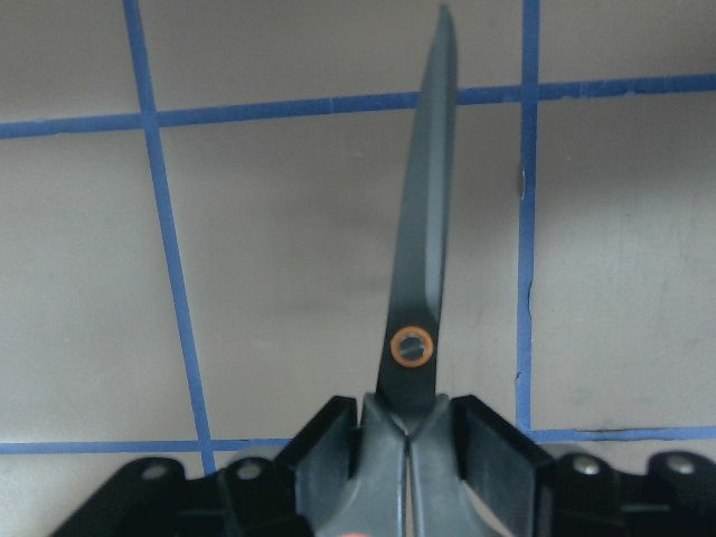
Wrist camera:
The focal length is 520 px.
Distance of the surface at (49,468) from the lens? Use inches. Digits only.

16

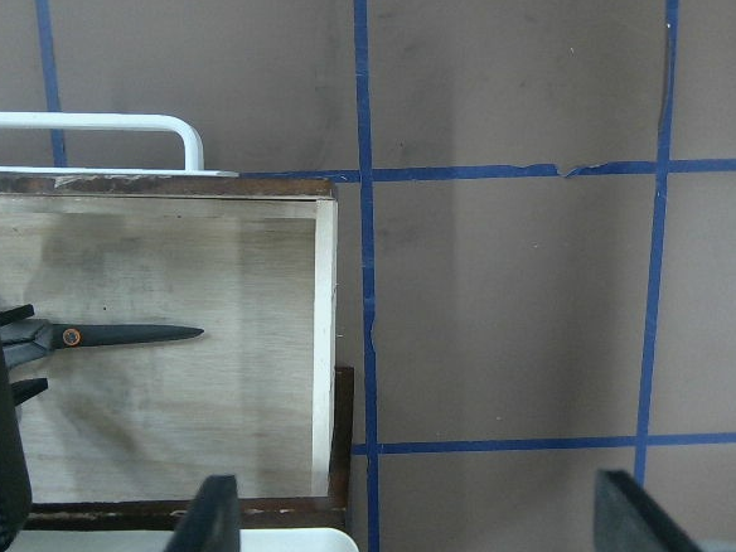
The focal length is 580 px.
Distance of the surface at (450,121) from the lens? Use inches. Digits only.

18

